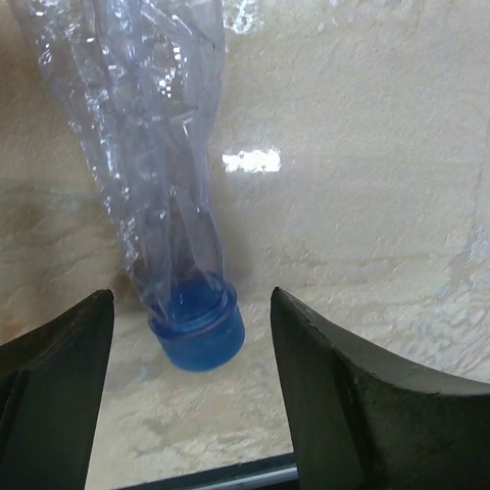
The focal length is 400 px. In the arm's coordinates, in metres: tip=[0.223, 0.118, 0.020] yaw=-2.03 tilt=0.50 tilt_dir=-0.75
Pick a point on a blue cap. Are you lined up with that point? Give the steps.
Blue cap: pixel (199, 329)
Going straight down, the gripper lands at: (191, 299)
Offset right in the image ~ 0.001 m
Offset up in the image ~ -0.004 m
Image right, in the arm's axes = (cos(yaw), sin(yaw)) = (cos(-2.03), sin(-2.03)) = (-0.443, -0.896)
Image up, in the arm's axes = (-sin(yaw), cos(yaw)) = (0.896, -0.443)
Move = offset right * image right + offset up * image up = 0.001 * (-0.443, -0.896) + (-0.004) * (0.896, -0.443) = (-0.004, 0.001) m
Target = tip + move = (0.223, 0.118) + (-0.004, 0.001) = (0.219, 0.119) m
Length of the move = sqrt((-0.004)**2 + 0.001**2) = 0.004 m
Lined up (within 0.02 m)? 0.004 < 0.02, so yes
